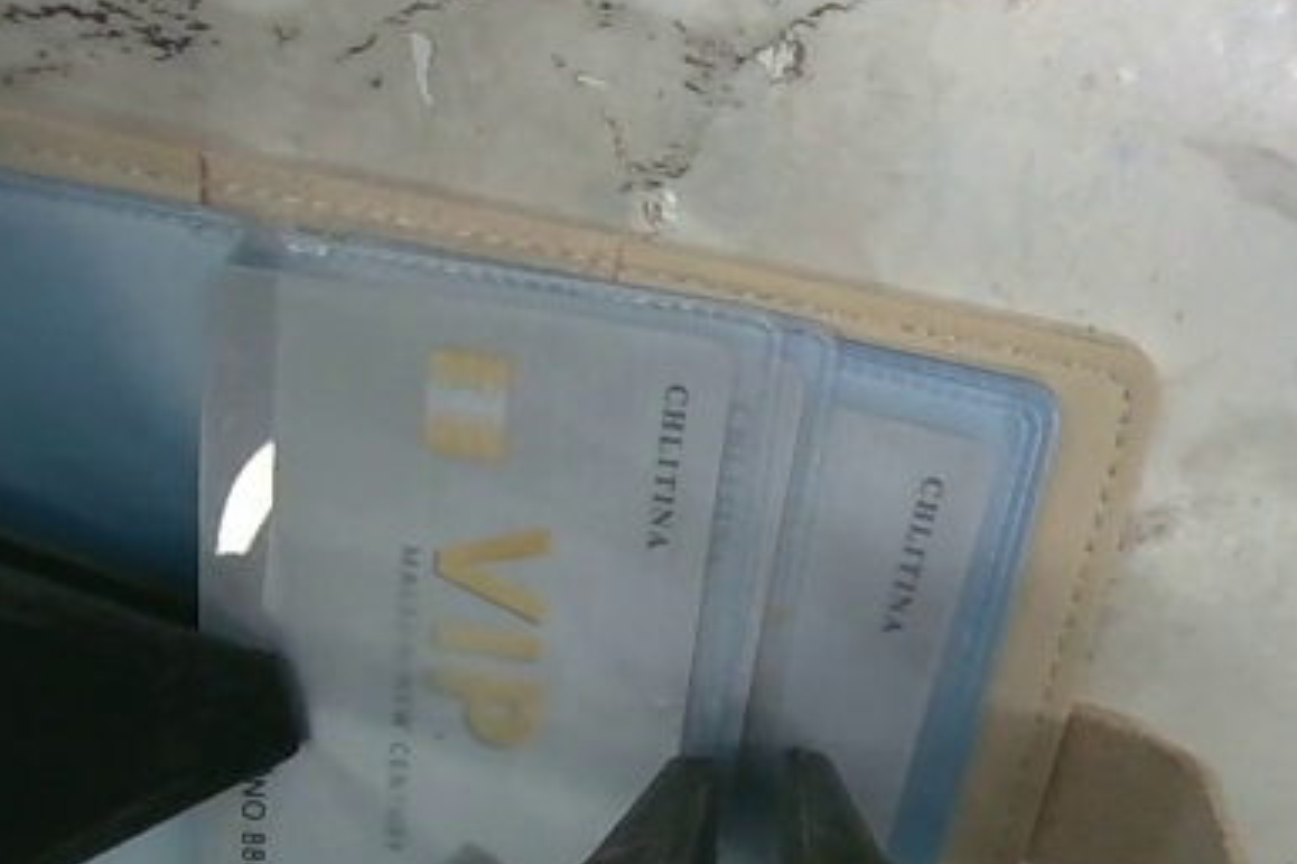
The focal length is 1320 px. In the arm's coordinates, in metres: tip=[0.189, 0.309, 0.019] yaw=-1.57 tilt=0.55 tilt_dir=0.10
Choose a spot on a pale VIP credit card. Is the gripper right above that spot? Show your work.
Pale VIP credit card: pixel (498, 462)
Spot straight below the gripper: (755, 749)
Error right in the image ~ -0.026 m
Error up in the image ~ 0.037 m
Image right, in the arm's axes = (cos(yaw), sin(yaw)) = (cos(-1.57), sin(-1.57)) = (0.001, -1.000)
Image up, in the arm's axes = (-sin(yaw), cos(yaw)) = (1.000, 0.001)
Move = error right * image right + error up * image up = -0.026 * (0.001, -1.000) + 0.037 * (1.000, 0.001) = (0.037, 0.026) m
Goal = tip + move = (0.189, 0.309) + (0.037, 0.026) = (0.226, 0.335) m
Distance to move = sqrt(0.037**2 + 0.026**2) = 0.045 m
Lined up (within 0.02 m)? 0.045 >= 0.02, so no
